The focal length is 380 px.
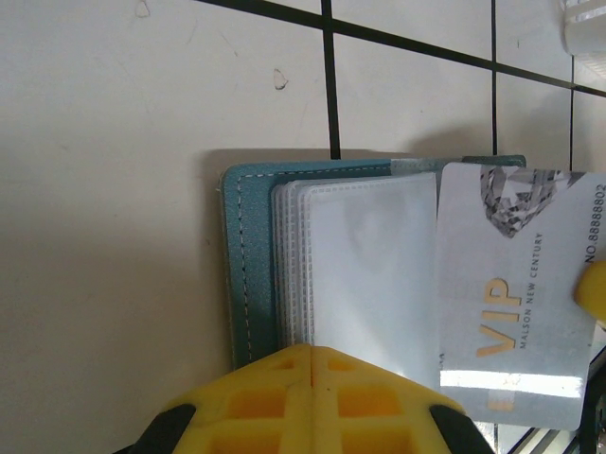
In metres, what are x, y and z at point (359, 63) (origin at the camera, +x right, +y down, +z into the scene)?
(0.018, -0.051, 0.115)

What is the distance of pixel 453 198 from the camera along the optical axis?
0.126 metres

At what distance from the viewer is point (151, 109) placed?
79 mm

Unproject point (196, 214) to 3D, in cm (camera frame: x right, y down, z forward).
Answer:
(-2.4, -0.3, 8.6)

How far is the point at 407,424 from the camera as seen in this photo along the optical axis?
5.9 centimetres

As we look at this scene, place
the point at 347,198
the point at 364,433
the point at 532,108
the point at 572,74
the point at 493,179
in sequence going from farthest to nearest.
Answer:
the point at 572,74 > the point at 532,108 > the point at 493,179 > the point at 347,198 > the point at 364,433

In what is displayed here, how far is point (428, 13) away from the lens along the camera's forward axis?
13.5cm

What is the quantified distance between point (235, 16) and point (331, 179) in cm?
4.6

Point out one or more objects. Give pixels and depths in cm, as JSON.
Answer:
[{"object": "white credit card", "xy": [516, 312], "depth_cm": 12.5}]

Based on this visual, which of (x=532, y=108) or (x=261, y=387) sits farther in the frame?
(x=532, y=108)

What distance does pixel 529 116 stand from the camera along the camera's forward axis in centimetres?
19.2

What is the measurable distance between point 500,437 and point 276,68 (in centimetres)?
21.2

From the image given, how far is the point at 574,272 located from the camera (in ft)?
0.392

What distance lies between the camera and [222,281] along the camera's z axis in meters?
0.091

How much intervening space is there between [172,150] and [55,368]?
49 millimetres

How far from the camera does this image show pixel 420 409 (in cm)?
6.3

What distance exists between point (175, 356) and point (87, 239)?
0.033 m

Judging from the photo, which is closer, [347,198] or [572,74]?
[347,198]
